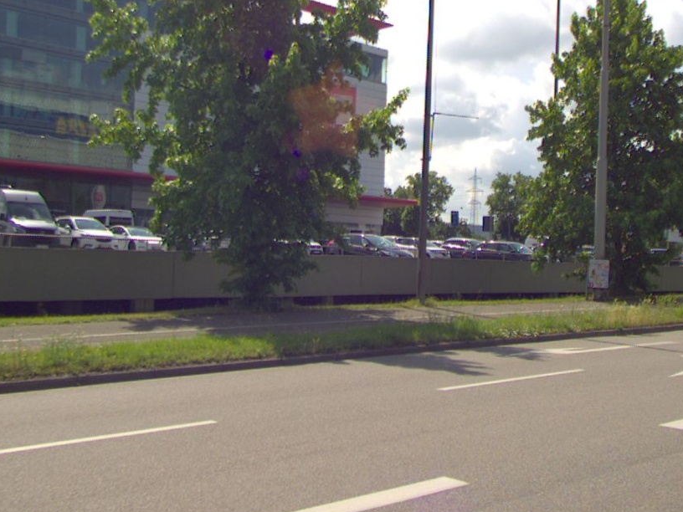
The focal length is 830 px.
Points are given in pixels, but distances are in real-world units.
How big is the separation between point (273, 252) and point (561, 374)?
350 inches

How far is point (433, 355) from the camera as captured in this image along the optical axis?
1277 centimetres

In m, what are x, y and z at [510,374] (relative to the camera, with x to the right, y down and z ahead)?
(2.19, 1.48, 10.83)

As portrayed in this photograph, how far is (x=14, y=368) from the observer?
370 inches

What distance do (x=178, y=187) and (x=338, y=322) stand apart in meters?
4.68

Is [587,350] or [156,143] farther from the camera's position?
[156,143]

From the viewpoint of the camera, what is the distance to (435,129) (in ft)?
70.2

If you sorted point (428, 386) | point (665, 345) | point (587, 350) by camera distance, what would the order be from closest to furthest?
point (428, 386) < point (587, 350) < point (665, 345)

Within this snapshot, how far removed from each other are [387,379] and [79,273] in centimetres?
1312

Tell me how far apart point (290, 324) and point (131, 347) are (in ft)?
16.4

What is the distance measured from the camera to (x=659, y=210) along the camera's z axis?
26296mm

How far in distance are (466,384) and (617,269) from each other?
1898cm

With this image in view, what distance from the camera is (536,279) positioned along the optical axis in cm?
3496

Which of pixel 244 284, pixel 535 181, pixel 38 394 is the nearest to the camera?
pixel 38 394

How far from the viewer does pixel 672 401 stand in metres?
8.99

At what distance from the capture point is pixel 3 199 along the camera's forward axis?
108ft

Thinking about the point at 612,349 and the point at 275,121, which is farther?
the point at 275,121

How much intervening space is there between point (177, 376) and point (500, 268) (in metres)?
24.4

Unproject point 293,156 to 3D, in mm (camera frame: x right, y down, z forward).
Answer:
(-997, -1976, 17094)

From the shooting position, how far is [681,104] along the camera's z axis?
91.3 ft

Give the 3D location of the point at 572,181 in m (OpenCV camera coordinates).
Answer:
(8.02, -2.51, 29.08)

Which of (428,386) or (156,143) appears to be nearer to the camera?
(428,386)

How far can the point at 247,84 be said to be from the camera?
17.4 m
